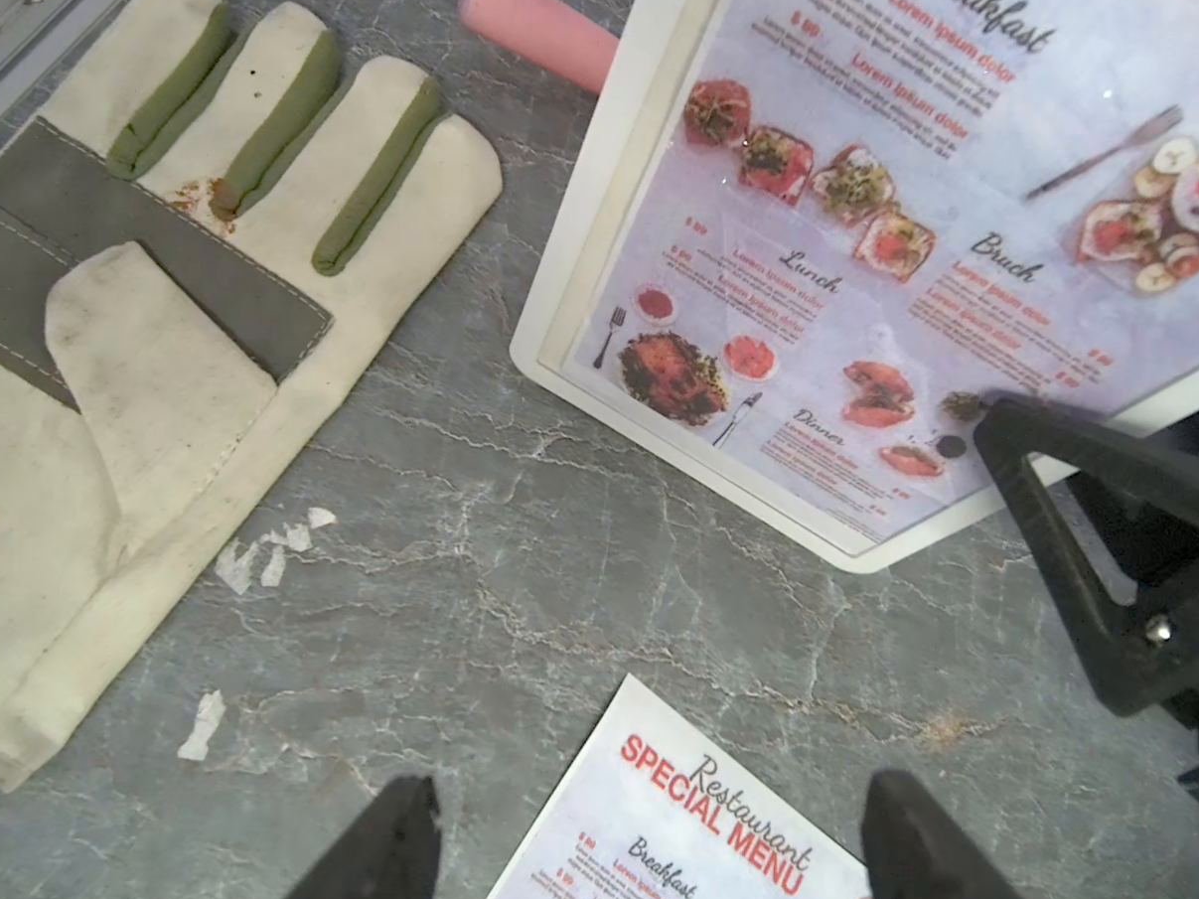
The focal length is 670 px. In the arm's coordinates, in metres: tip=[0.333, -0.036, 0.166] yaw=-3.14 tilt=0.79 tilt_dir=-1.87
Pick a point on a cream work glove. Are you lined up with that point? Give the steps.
Cream work glove: at (69, 386)
Going straight down, the gripper lands at: (510, 709)
Offset right in the image ≈ -0.149 m
Offset up in the image ≈ 0.097 m
Image right, in the arm's axes = (cos(yaw), sin(yaw)) = (cos(-3.14), sin(-3.14)) = (-1.000, -0.002)
Image up, in the arm's axes = (-sin(yaw), cos(yaw)) = (0.002, -1.000)
Move = offset right * image right + offset up * image up = -0.149 * (-1.000, -0.002) + 0.097 * (0.002, -1.000) = (0.149, -0.097) m
New position = tip + move = (0.333, -0.036) + (0.149, -0.097) = (0.482, -0.133) m
Length of the move = sqrt(0.149^2 + (-0.097)^2) = 0.178 m
Lined up (within 0.02 m)? 0.178 >= 0.02, so no
